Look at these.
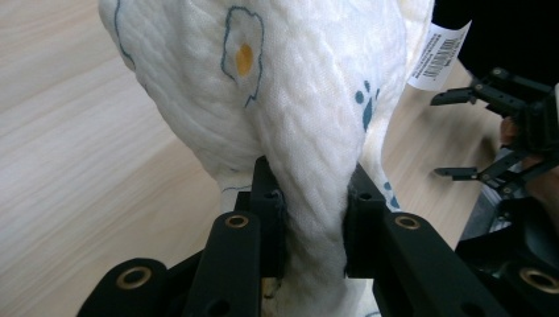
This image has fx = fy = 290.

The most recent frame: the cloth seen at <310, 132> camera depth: 7.5 cm
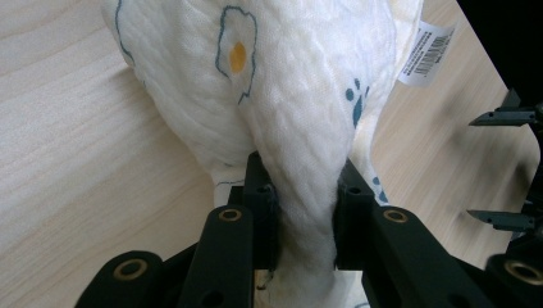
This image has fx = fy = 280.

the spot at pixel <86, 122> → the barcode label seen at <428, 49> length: 28.2 cm
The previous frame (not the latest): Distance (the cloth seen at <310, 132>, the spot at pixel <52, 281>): 19.8 cm
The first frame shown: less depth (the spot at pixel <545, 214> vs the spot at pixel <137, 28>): The spot at pixel <137, 28>
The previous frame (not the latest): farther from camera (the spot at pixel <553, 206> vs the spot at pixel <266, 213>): The spot at pixel <553, 206>
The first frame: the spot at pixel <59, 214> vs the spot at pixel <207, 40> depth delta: 10.0 cm
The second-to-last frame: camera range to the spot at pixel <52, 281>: 17.6 cm
